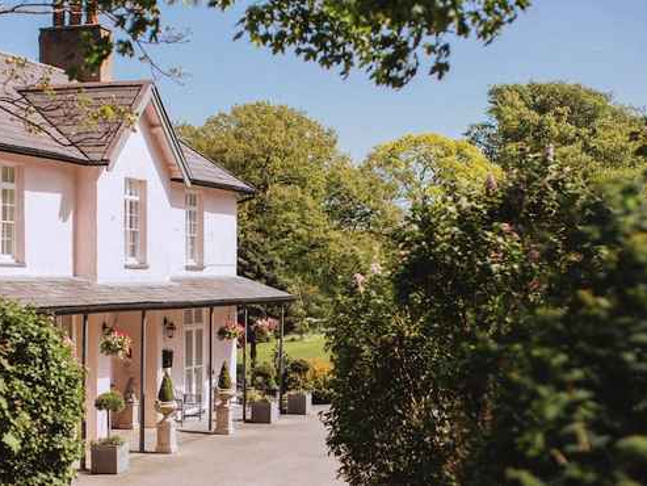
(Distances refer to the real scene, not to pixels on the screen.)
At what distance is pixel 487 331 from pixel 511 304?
0.50 metres

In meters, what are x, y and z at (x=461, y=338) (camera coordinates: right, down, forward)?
(1.37, 0.94, 9.76)

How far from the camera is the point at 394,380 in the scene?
448 inches

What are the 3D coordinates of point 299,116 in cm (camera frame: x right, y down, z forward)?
(-127, -679, 5264)

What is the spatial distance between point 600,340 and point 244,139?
46513 millimetres

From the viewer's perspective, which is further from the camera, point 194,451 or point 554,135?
point 554,135

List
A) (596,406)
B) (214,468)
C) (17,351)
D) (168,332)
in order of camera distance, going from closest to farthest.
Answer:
(596,406) < (17,351) < (214,468) < (168,332)

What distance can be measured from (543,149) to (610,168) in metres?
46.1

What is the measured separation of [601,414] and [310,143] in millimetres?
47873

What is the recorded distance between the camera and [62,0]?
1208 centimetres

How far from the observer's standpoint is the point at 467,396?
892 cm

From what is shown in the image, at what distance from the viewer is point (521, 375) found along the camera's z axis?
15.0ft

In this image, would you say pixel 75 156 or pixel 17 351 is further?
pixel 75 156

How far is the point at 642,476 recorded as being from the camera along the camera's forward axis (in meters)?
4.38

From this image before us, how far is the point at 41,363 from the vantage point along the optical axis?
511 inches

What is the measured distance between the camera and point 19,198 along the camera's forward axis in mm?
21663

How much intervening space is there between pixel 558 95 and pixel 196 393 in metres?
39.3

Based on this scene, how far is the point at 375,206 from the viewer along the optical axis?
50.9 metres

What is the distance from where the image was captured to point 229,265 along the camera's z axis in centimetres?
3204

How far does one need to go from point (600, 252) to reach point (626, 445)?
5082 mm

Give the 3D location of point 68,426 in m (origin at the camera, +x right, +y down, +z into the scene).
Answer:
(-3.50, 2.52, 13.45)

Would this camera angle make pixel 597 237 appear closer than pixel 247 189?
Yes

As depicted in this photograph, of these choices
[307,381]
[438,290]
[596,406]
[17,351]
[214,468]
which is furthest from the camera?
[307,381]
